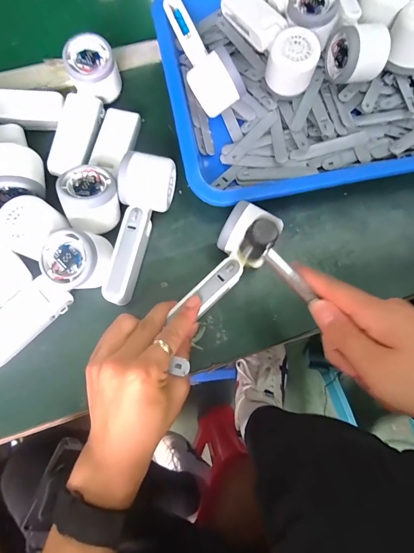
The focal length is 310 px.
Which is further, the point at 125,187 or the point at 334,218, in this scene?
the point at 334,218

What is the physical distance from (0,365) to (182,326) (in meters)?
0.193

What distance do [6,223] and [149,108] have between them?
23.3 centimetres

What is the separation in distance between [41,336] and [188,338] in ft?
0.528

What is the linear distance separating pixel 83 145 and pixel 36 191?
8.3 centimetres

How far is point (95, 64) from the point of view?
37.1cm

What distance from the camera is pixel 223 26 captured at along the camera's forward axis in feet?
1.378

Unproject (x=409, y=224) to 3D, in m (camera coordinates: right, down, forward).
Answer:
(0.252, -0.064, 0.390)

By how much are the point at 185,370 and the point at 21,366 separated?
184mm

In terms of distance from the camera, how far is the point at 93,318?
1.138 feet

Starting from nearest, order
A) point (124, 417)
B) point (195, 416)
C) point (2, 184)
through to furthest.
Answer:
1. point (124, 417)
2. point (2, 184)
3. point (195, 416)

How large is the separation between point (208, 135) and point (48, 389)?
1.149 feet

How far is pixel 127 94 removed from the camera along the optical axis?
41.9cm

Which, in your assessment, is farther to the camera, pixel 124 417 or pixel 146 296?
pixel 146 296

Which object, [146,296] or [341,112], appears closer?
[146,296]

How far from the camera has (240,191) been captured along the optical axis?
13.86 inches

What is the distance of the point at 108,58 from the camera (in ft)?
1.223

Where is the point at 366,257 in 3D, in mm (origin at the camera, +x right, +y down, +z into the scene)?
(186, -22, 367)

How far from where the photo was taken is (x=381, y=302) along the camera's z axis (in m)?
0.221

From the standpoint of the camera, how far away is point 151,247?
14.21 inches

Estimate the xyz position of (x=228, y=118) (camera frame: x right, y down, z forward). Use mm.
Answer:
(28, -205, 406)

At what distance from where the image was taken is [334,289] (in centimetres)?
23.7

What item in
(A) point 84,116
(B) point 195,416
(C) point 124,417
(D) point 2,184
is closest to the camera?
(C) point 124,417
